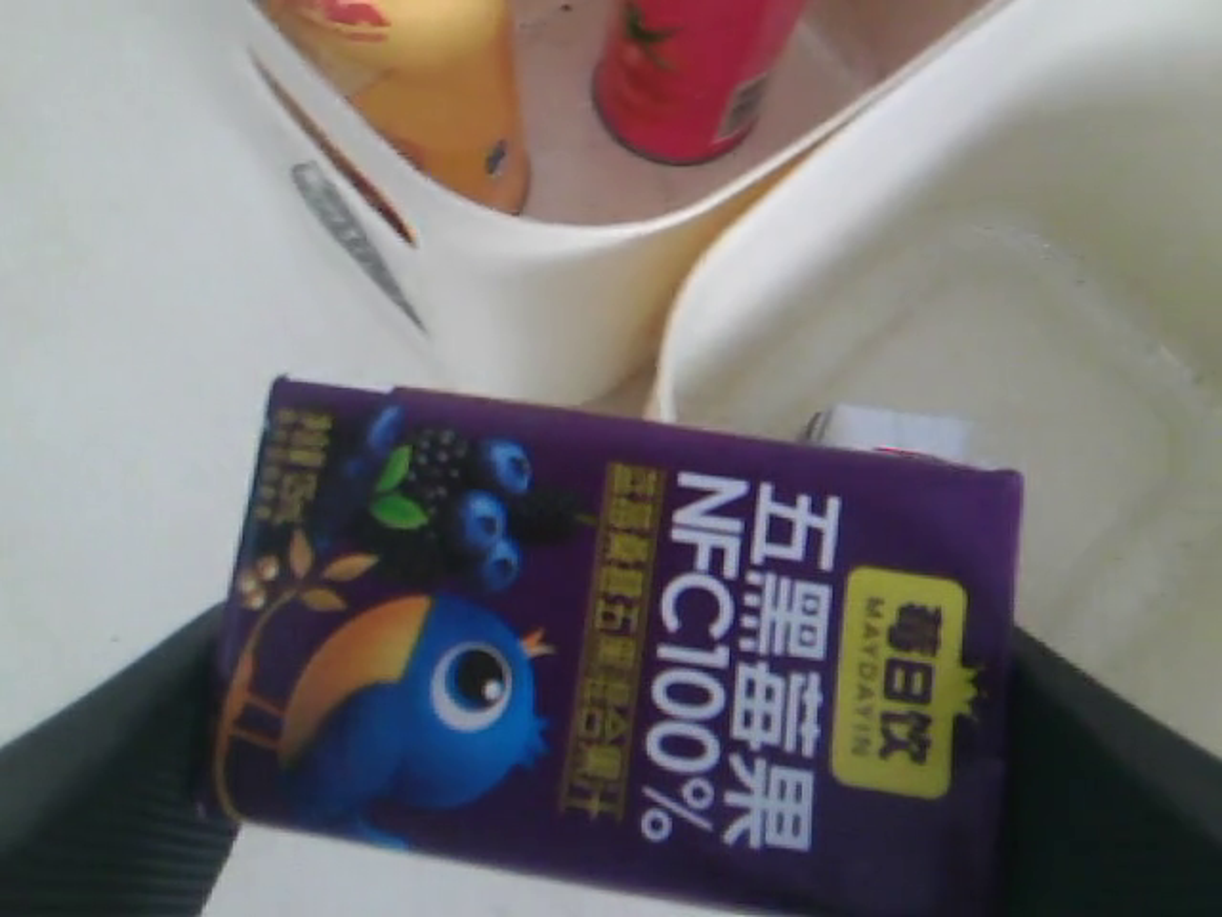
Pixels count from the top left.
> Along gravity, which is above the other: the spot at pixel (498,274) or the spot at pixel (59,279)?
spot at pixel (498,274)
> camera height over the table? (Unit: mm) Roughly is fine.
318
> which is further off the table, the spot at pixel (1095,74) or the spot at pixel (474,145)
spot at pixel (1095,74)
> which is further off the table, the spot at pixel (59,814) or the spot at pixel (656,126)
spot at pixel (59,814)
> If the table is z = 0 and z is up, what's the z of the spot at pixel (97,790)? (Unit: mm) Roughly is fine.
236
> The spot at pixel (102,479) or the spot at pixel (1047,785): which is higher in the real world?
spot at pixel (1047,785)
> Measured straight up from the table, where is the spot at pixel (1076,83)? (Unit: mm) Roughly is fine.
89
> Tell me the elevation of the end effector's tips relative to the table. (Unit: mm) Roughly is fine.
195
